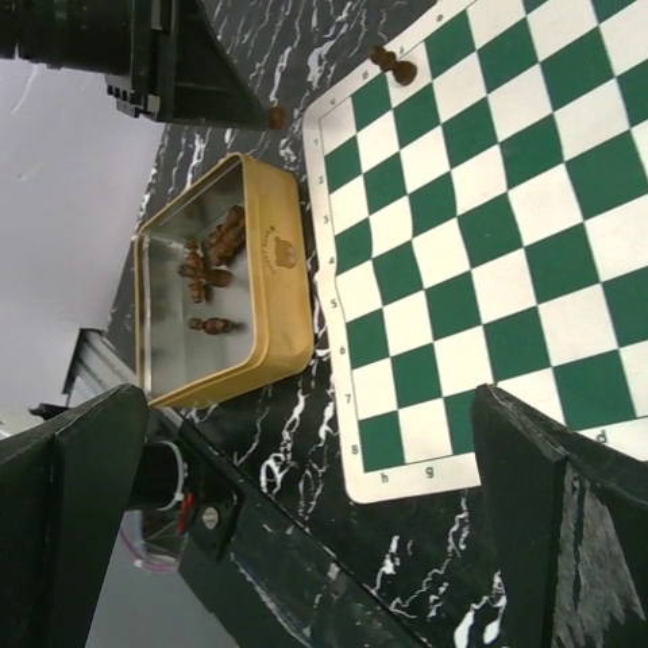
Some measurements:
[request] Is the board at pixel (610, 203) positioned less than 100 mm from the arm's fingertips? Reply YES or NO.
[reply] NO
